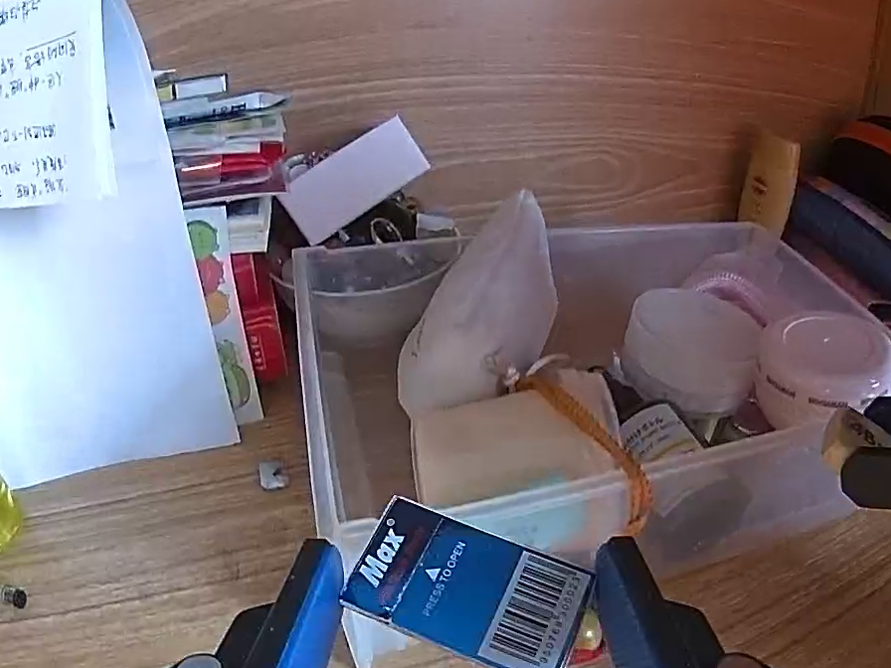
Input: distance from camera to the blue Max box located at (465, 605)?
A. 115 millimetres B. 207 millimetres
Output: A. 115 millimetres
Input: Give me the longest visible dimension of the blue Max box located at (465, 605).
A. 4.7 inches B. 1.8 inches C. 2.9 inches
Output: B. 1.8 inches
